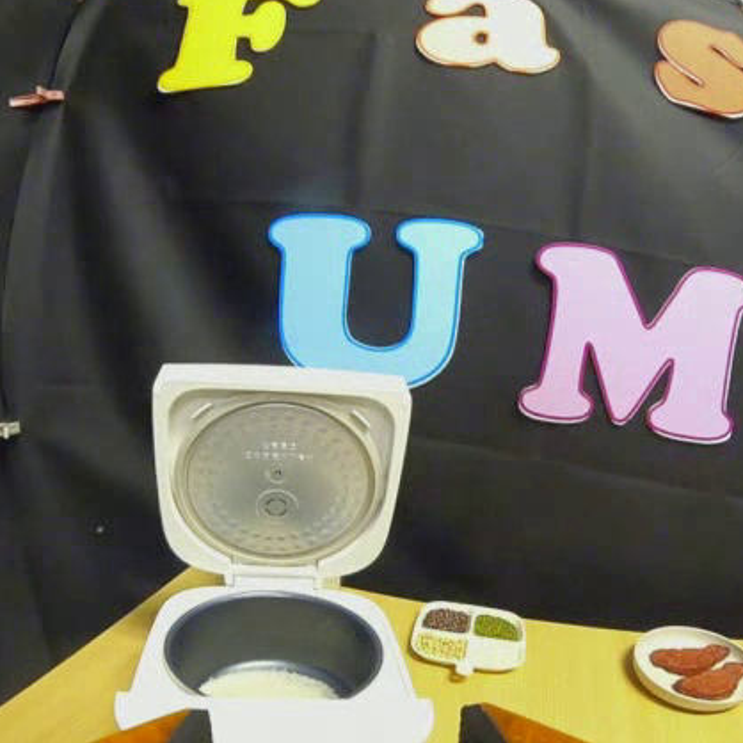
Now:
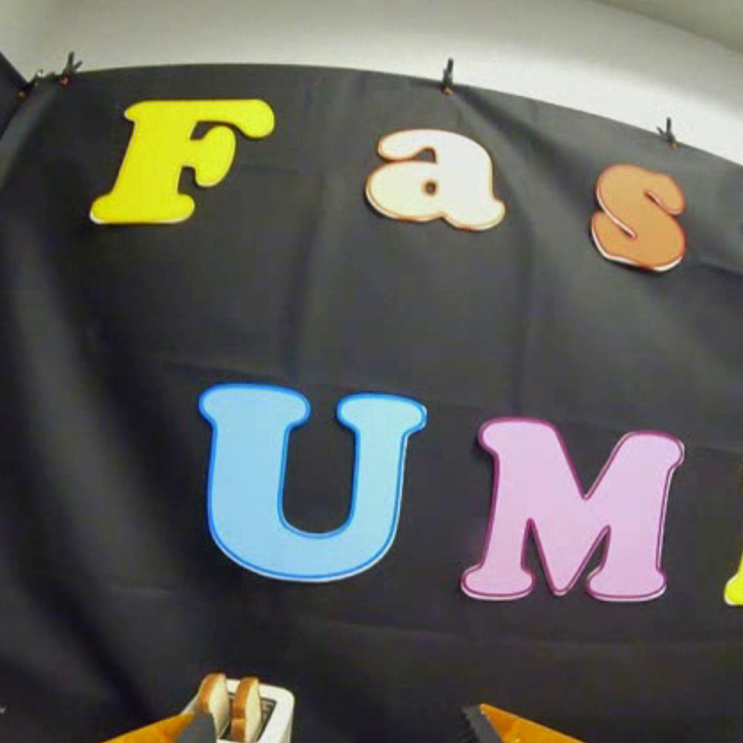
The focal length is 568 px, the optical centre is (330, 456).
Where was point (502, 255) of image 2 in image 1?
[558, 95]
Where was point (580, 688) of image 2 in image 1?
[630, 528]
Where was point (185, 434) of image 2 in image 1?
[259, 263]
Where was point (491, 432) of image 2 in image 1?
[549, 256]
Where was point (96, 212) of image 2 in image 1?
[163, 84]
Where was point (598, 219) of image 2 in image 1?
[661, 67]
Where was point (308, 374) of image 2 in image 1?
[368, 202]
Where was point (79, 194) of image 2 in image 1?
[146, 71]
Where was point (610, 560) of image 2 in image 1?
[673, 395]
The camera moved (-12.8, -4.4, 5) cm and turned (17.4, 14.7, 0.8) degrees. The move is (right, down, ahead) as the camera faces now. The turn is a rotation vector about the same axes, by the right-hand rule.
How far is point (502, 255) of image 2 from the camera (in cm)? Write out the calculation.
Match in image 1: (558, 95)
Lens distortion: too large to triangulate
Estimated depth ~ 83.7 cm
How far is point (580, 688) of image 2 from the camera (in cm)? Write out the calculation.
Match in image 1: (630, 528)
Lens distortion: too large to triangulate
Estimated depth ~ 75.8 cm
